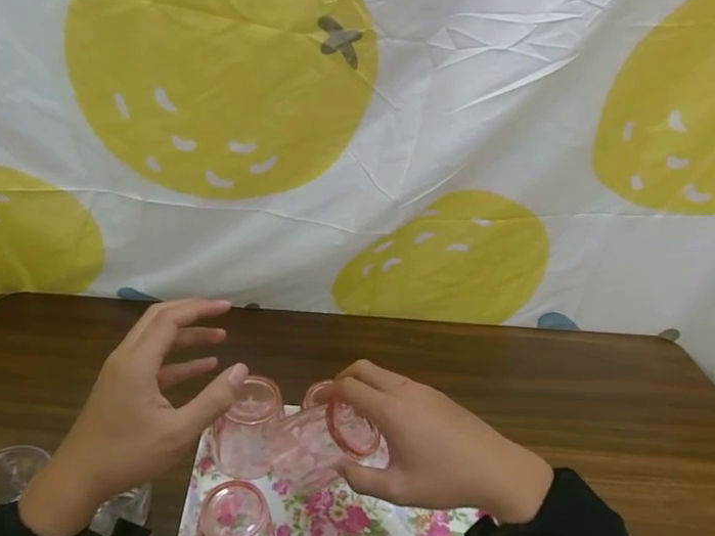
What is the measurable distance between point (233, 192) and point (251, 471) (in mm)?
350

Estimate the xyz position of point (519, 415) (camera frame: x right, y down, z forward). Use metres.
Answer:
(0.190, 0.195, 0.664)

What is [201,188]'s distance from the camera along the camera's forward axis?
622 millimetres

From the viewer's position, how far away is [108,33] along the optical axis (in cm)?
50.1

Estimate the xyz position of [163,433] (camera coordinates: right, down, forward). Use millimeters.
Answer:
(-116, 109, 308)

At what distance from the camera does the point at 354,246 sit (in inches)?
26.83

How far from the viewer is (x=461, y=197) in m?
0.653

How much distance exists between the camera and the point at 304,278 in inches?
28.84

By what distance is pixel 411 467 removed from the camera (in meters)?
0.376

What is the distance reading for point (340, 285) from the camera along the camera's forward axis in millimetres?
750

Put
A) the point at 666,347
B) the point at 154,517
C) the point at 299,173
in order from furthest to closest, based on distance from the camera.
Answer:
the point at 666,347, the point at 299,173, the point at 154,517

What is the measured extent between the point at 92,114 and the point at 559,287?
676 mm

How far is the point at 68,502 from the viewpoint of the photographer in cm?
28.8

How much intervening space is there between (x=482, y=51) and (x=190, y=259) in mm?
448

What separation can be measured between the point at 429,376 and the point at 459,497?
312mm

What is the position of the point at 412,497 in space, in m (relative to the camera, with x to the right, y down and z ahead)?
(0.036, 0.172, 0.373)

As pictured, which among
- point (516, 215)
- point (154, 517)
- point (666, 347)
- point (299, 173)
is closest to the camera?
point (154, 517)

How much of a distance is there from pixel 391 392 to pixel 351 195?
302 millimetres

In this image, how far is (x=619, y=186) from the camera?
71.3 centimetres

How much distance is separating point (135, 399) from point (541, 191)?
57.8cm

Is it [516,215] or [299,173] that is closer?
[299,173]

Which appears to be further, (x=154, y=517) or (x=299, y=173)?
(x=299, y=173)
